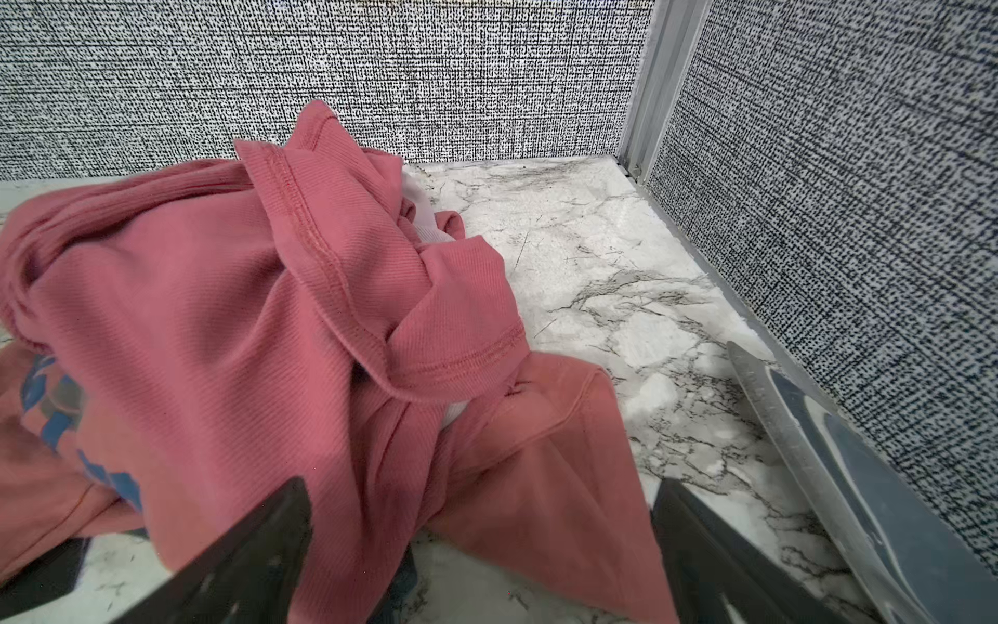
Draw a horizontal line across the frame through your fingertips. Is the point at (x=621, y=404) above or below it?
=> above
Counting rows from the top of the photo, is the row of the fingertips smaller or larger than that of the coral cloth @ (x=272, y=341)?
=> larger
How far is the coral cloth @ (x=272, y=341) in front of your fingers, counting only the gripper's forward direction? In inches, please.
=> 1.4 in
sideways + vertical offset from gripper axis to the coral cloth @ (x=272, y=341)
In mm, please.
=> left: 68 mm / up: 25 mm
